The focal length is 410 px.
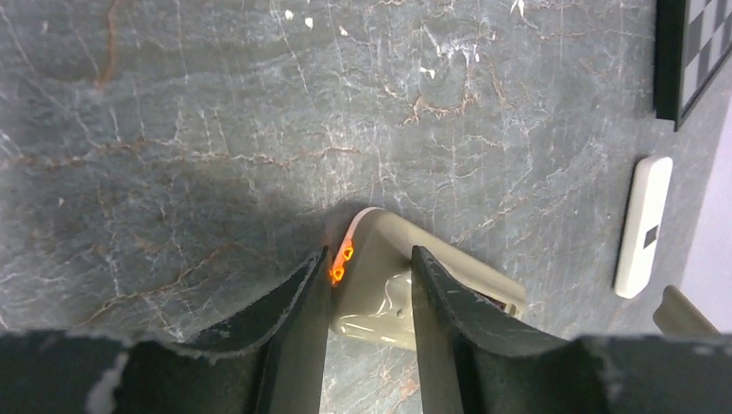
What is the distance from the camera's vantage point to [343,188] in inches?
6.00

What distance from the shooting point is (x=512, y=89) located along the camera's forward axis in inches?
8.24

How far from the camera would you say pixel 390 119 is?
160mm

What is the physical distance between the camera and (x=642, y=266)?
382 millimetres

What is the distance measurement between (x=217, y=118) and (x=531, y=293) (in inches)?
9.31

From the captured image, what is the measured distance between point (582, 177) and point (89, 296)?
11.62 inches

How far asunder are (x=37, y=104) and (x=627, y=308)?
525 millimetres

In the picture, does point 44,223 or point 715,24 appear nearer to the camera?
point 44,223

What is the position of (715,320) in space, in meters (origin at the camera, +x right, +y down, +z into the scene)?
(0.536, 0.174, 0.608)

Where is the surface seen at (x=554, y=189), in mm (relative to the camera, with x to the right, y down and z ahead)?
(124, -12, 265)

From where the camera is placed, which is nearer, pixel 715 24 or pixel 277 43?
pixel 277 43

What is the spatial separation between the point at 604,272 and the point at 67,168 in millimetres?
398

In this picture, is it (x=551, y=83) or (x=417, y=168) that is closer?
(x=417, y=168)

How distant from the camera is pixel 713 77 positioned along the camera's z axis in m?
0.385

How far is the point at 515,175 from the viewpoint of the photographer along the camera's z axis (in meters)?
0.228

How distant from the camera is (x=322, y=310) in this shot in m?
0.122

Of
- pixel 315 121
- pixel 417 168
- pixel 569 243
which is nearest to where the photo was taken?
pixel 315 121

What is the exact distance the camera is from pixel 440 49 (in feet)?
0.555

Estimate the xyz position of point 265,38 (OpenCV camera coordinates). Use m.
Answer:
(-0.030, -0.050, 0.122)

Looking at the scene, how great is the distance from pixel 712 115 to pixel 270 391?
26.53 inches

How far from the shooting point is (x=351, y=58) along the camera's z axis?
14.2 cm

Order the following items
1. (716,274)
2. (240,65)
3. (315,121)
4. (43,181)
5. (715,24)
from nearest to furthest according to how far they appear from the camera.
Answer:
(43,181)
(240,65)
(315,121)
(715,24)
(716,274)

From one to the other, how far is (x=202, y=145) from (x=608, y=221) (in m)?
0.342
